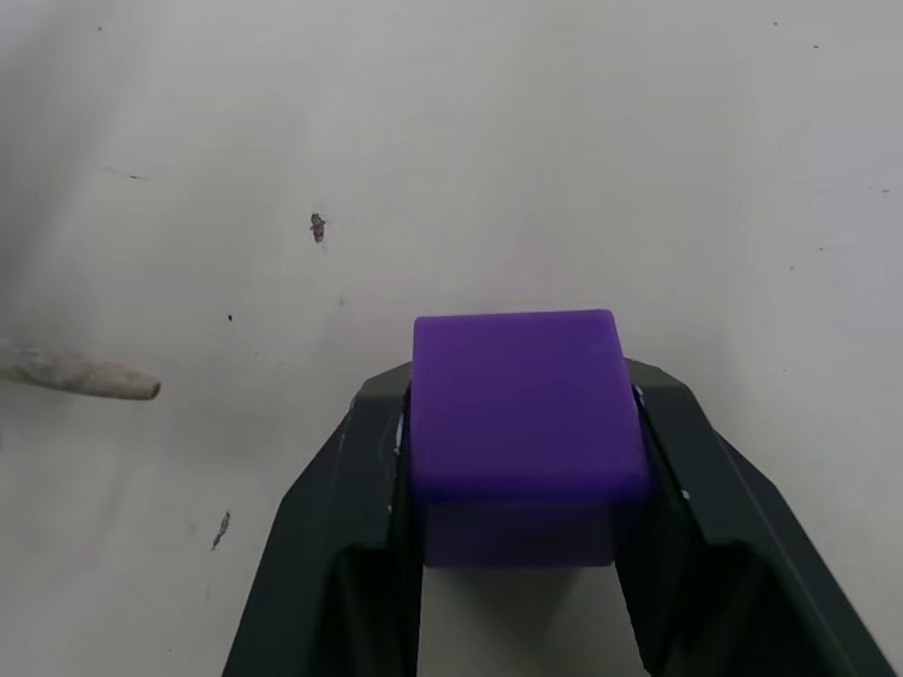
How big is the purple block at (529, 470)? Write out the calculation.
Physical size ≈ 3.7 cm
Opposite edges: (524, 314), (533, 567)
Size in pixels = √((533 − 524)² + (567 − 314)²) = 253 px
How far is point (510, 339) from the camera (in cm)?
7.8
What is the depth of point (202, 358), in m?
0.11
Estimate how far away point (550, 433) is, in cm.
6.8
